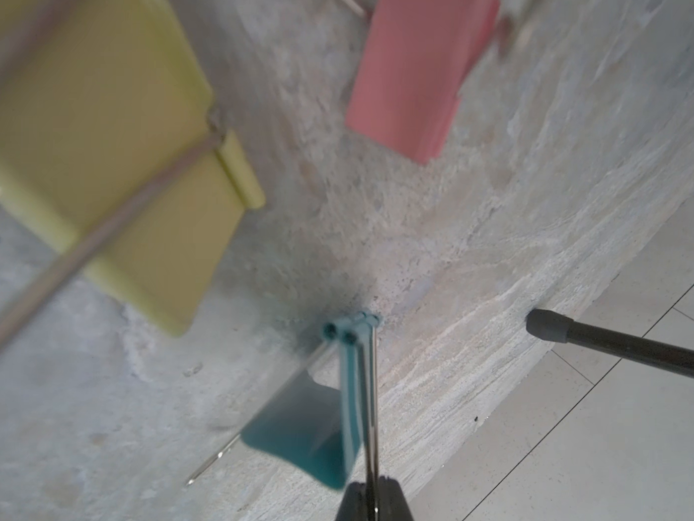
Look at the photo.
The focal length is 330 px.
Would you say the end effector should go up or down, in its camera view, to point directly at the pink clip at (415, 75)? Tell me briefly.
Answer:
Up, as the camera sees it.
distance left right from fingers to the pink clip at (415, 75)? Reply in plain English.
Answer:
0.3 inches right to line up with the pink clip at (415, 75).
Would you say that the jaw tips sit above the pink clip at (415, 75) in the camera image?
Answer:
No.
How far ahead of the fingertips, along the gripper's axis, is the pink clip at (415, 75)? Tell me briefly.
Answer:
Around 0.4 inches forward.
